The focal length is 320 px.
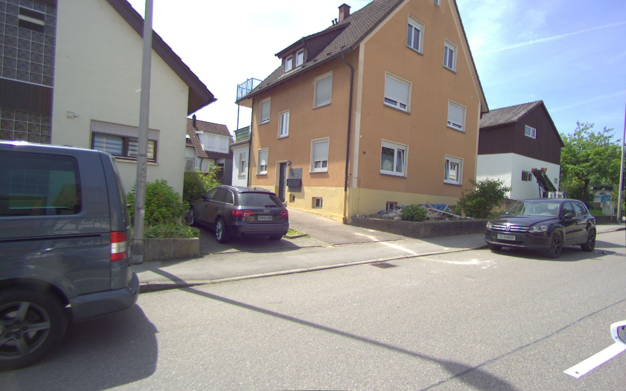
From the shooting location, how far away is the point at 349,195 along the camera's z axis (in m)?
12.7

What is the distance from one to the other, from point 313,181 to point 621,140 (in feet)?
89.6

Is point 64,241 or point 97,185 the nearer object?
point 64,241

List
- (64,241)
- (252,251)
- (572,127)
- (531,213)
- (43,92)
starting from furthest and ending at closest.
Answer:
(572,127)
(531,213)
(43,92)
(252,251)
(64,241)

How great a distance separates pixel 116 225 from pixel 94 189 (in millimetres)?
402

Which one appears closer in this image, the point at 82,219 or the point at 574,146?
the point at 82,219

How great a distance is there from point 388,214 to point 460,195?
5340 millimetres

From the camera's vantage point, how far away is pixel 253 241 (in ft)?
27.7

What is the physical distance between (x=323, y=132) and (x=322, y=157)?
3.45ft

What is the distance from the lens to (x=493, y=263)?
294 inches

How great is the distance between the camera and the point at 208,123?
136ft

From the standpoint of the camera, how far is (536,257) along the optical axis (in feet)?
27.3

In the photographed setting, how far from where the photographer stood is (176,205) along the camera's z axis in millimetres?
10174

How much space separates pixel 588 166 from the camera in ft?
88.2

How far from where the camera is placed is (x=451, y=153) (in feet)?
56.7

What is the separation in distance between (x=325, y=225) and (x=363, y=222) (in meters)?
1.60

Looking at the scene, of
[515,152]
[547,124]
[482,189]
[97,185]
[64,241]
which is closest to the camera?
[64,241]

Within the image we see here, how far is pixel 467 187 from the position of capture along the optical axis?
15.2 m

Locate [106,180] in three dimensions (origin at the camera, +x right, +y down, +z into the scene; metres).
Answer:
(-2.14, -0.17, 3.28)

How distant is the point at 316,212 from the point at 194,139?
27728 mm

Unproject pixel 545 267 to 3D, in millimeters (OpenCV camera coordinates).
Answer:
(5137, 1505, 7159)

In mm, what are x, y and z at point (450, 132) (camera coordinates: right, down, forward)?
(7131, -3333, 16988)

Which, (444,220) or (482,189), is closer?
(444,220)
